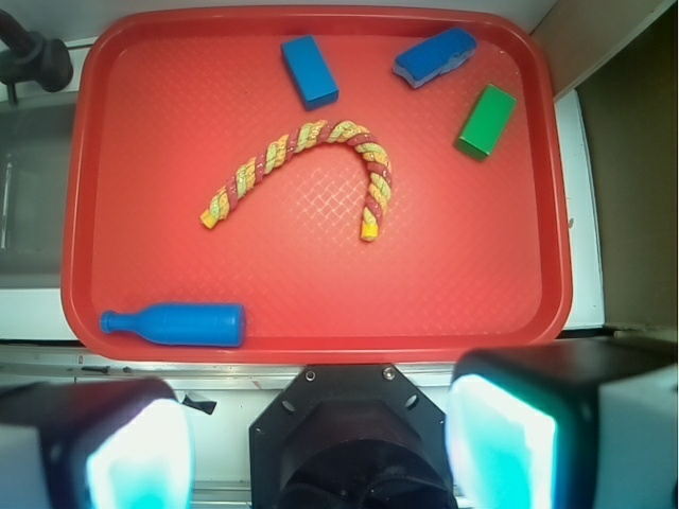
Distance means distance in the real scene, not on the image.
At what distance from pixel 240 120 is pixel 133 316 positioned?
181mm

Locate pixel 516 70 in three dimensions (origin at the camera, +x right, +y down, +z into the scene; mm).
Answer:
(181, -177, 312)

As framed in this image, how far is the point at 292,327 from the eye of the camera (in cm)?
27.7

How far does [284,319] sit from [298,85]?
19.5 cm

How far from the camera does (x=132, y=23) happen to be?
29.2cm

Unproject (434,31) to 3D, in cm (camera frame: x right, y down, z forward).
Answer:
(10.4, -21.2, 31.1)

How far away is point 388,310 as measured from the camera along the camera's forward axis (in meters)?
0.281

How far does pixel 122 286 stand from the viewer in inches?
10.94

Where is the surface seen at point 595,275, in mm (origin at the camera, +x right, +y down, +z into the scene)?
(248, 14, 302)

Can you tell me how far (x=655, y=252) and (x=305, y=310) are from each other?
0.278 m

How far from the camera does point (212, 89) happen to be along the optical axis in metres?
0.298

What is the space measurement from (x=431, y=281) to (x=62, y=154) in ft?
1.134

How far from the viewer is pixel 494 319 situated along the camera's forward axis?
11.13 inches

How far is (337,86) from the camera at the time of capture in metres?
0.302

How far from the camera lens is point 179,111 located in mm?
295

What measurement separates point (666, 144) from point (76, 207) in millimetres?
457

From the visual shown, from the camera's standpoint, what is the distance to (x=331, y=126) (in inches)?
11.42

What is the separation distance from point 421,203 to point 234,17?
0.233 meters
